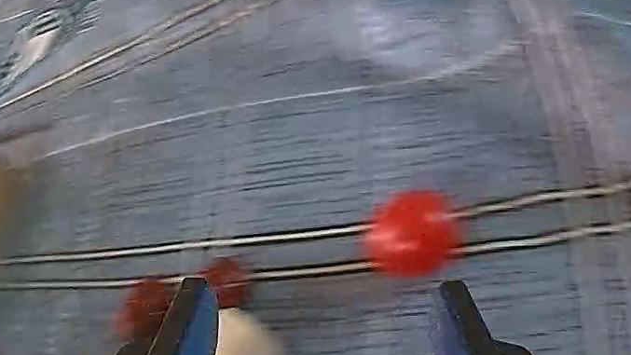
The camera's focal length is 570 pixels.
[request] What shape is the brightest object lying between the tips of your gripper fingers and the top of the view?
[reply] It is round, like a ball.
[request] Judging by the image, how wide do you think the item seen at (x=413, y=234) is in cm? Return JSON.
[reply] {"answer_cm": 3.3}
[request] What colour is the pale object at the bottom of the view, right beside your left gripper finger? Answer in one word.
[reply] White
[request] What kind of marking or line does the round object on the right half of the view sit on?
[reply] A pair of pale parallel stripes
